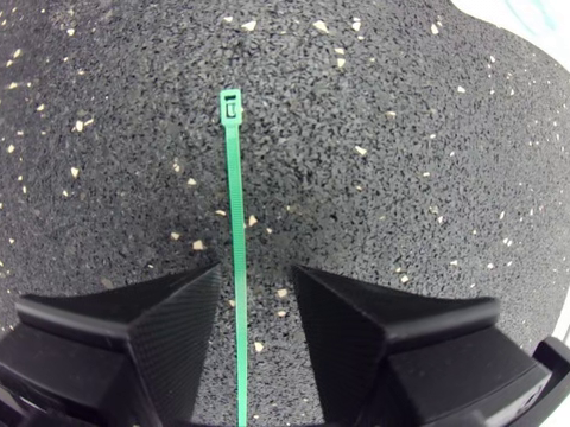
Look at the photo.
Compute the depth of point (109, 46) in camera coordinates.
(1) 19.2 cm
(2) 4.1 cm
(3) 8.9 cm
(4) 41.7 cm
3
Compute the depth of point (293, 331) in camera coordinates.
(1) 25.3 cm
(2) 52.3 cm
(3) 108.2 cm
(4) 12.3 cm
4
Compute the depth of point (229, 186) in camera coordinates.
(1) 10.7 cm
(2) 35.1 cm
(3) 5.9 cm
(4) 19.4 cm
1
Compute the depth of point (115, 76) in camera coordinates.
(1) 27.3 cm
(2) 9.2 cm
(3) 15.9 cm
2
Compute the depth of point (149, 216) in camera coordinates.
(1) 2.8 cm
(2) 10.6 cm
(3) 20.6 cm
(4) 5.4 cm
2
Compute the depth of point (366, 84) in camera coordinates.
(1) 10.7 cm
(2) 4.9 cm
1
